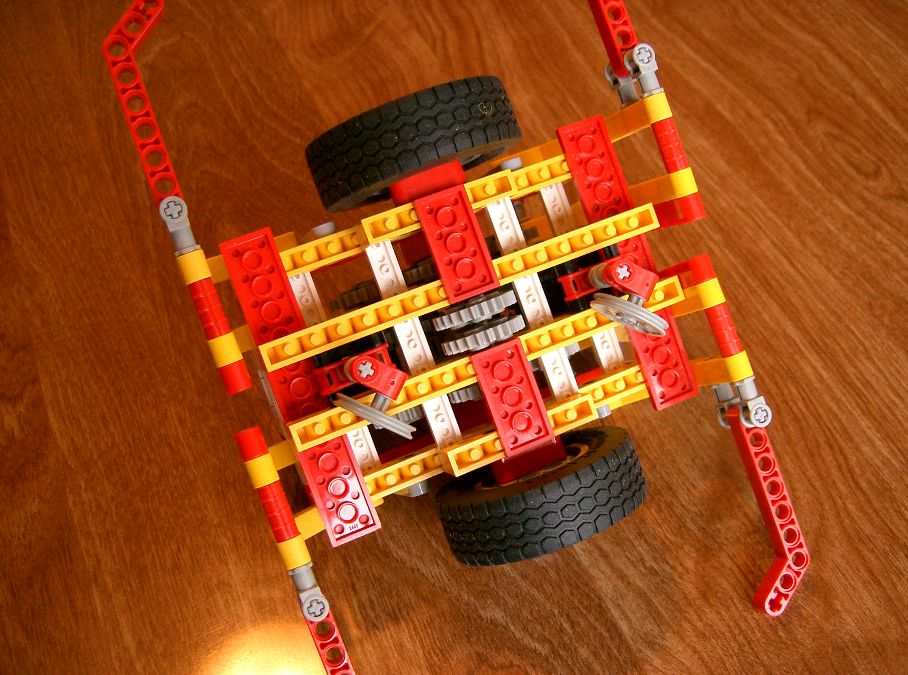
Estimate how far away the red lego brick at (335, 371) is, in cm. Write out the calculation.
Edge pixels: (318, 383), (389, 356)
Physical size ≈ 2.2 cm
Size in the image = √((389 − 318)² + (383 − 356)²) = 76 px
Focal length ≈ 1020 px
Distance from the camera = focal length × physical size ÷ size in the image = 1020 × 2.2 ÷ 76 = 29.5 cm
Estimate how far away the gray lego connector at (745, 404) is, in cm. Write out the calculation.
Edge pixels: (718, 419), (769, 407)
Physical size ≈ 1.7 cm
Size in the image = √((769 − 718)² + (419 − 407)²) = 52 px
Distance from the camera = focal length × physical size ÷ size in the image = 1020 × 1.7 ÷ 52 = 33.3 cm
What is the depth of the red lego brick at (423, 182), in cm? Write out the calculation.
Edge pixels: (391, 195), (463, 170)
Physical size ≈ 2.3 cm
Size in the image = √((463 − 391)² + (195 − 170)²) = 76 px
Distance from the camera = focal length × physical size ÷ size in the image = 1020 × 2.3 ÷ 76 = 30.9 cm
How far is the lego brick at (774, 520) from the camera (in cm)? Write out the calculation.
Edge pixels: (738, 407), (766, 614)
Physical size ≈ 6.6 cm
Size in the image = √((766 − 738)² + (614 − 407)²) = 209 px
Distance from the camera = focal length × physical size ÷ size in the image = 1020 × 6.6 ÷ 209 = 32.2 cm
